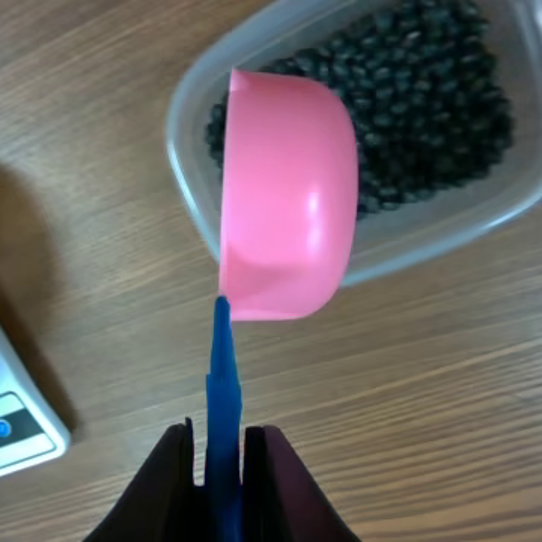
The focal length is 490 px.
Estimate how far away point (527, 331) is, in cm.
29.2
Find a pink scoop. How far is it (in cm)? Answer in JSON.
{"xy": [289, 182], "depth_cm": 14.2}
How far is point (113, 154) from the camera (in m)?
0.293
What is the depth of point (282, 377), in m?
0.323
